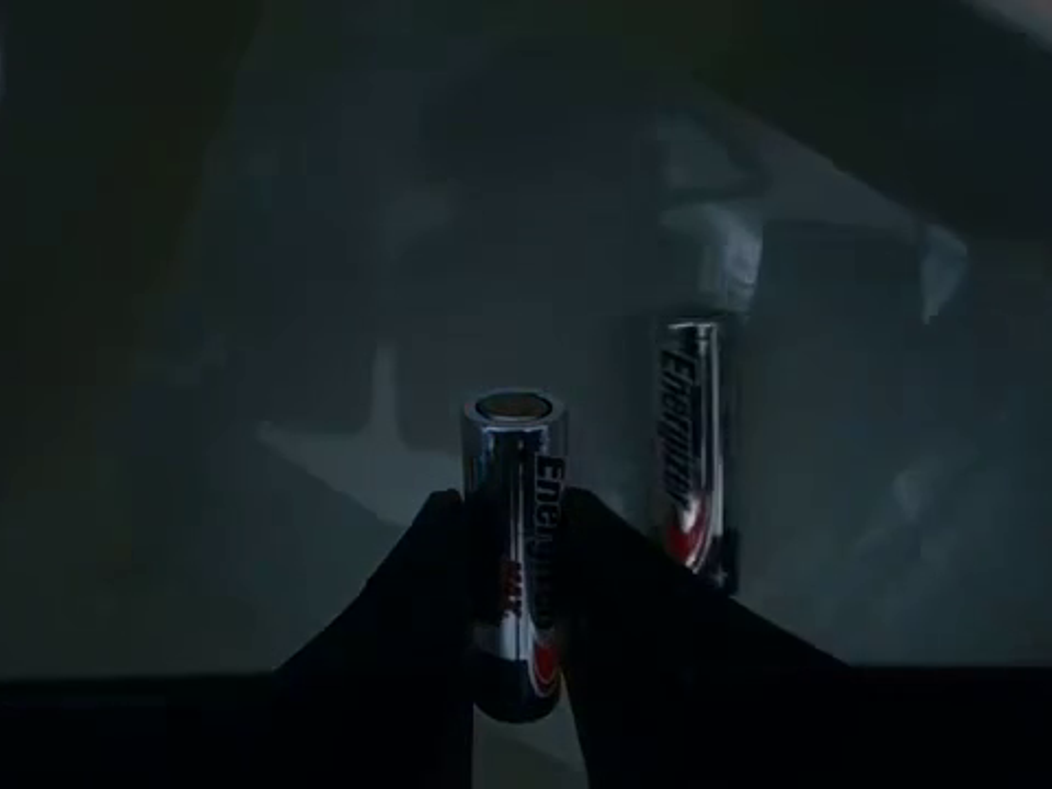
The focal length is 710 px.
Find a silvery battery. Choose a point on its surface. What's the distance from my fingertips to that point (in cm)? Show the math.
Where the fingertips would meet: at (517, 524), depth ~ 11.0 cm
Silvery battery: at (689, 513), depth ~ 12.3 cm
Ahead = object depth - fingertip depth = 12.3 - 11.0 = 1.3 cm
Right of the fingertips ~ 3.1 cm
Down from the fingertips ~ 0.1 cm
Straight-line distance = sqrt(ahead**2 + right**2 + down**2) = sqrt(1.3**2 + 3.1**2 + 0.1**2) = 3.4 cm
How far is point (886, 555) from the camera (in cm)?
13.1
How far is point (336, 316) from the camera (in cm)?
13.1
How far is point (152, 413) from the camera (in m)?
0.141
